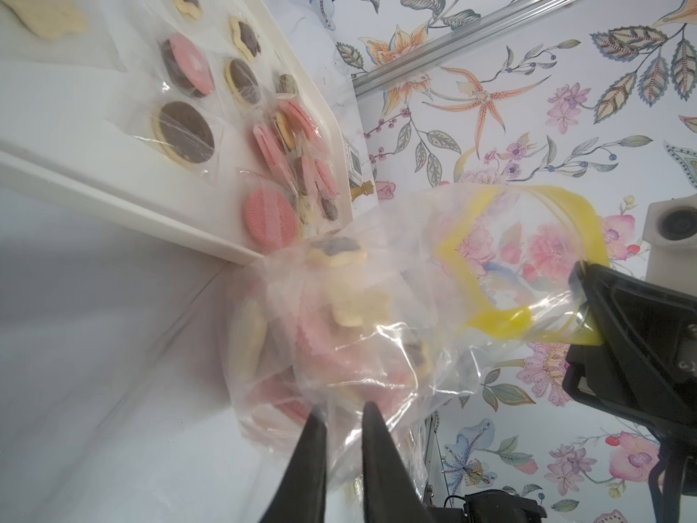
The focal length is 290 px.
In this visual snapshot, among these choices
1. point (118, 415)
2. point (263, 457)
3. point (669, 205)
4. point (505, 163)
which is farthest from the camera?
point (505, 163)

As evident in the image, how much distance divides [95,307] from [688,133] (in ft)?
2.876

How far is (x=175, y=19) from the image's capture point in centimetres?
16.6

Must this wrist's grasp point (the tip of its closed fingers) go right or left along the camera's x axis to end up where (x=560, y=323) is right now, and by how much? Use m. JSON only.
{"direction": "right", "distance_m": 0.110}

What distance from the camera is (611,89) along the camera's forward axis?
57.7 centimetres

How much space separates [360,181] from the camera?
0.459 m

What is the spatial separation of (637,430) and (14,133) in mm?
889

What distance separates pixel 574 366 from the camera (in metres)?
0.204

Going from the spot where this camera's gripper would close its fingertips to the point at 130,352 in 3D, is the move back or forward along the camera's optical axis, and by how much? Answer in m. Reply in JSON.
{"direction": "forward", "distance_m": 0.022}

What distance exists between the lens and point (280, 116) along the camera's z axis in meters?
0.249

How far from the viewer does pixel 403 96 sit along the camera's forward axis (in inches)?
28.18

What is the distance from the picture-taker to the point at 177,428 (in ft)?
0.427

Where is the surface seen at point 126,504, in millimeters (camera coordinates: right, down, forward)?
(-80, 82, 107)

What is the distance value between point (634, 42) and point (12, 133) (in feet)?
2.931

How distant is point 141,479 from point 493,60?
837mm

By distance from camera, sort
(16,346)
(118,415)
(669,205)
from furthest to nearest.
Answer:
1. (669,205)
2. (118,415)
3. (16,346)

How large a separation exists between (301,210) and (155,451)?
0.171 meters

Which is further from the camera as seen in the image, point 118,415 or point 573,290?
point 573,290

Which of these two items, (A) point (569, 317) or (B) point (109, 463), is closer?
(B) point (109, 463)

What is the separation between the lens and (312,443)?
0.076m

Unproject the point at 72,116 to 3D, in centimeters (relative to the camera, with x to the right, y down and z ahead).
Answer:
(-10.4, -5.1, 10.9)

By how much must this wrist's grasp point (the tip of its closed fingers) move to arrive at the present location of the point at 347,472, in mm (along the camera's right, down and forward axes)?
(0, 7, -12)

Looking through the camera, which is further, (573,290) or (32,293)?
(573,290)

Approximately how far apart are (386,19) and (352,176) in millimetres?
375

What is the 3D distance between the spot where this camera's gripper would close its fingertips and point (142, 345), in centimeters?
9.1

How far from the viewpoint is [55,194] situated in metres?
0.098

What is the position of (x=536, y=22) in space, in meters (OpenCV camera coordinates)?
(0.403, -0.481, 0.619)
